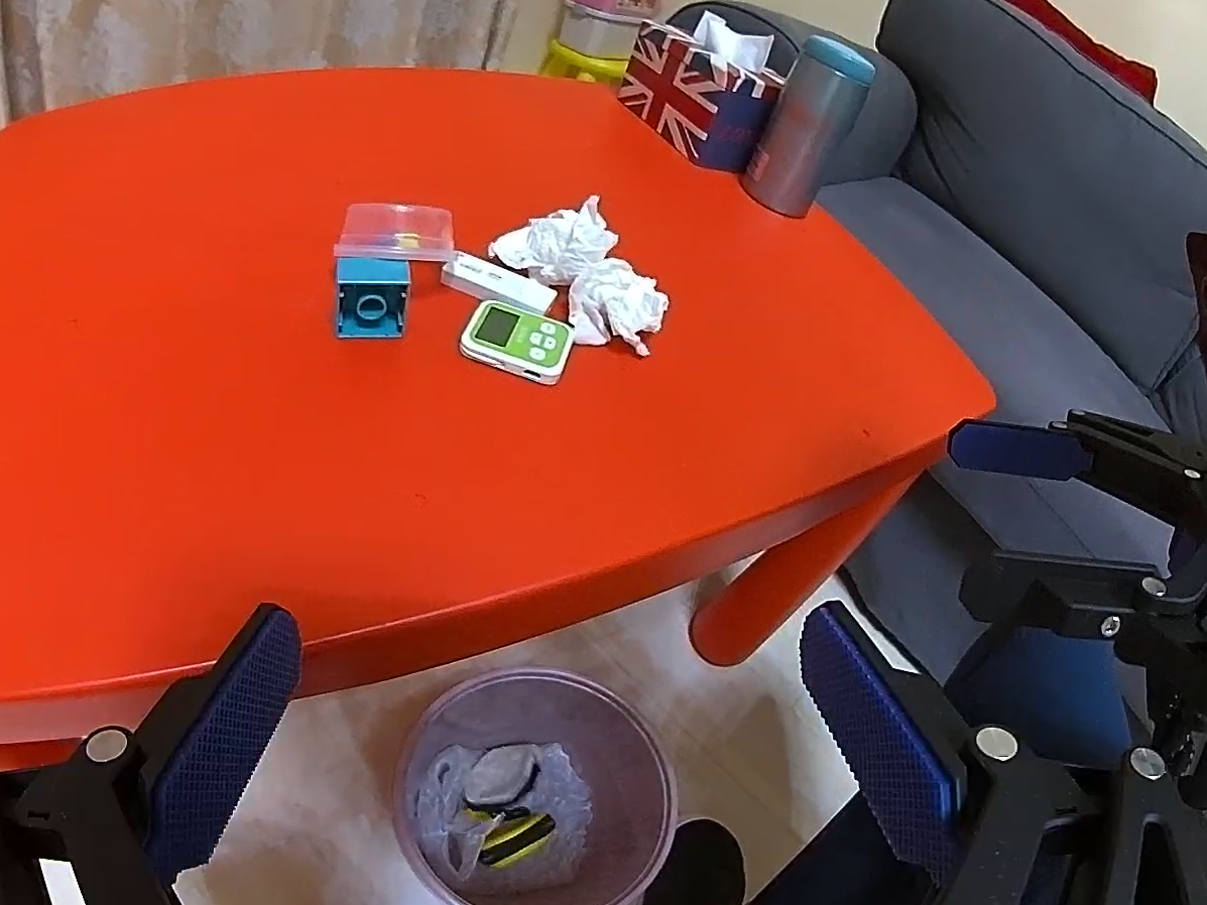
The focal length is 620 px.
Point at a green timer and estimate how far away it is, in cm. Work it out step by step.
Pixel: (513, 340)
Endpoints: (468, 323), (566, 358)
Size in pixels = sqrt((566 - 468)^2 + (358 - 323)^2) = 104 px
Real size: about 4.7 cm
Depth = focal length * real size / size in pixels = 620 * 4.7 / 104 = 28.0 cm
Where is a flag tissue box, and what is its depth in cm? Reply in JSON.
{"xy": [709, 108], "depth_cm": 46.8}
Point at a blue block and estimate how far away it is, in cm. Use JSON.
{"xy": [373, 289], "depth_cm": 25.1}
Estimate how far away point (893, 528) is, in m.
0.733
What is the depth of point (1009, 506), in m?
0.554
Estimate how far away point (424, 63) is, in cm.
123.5
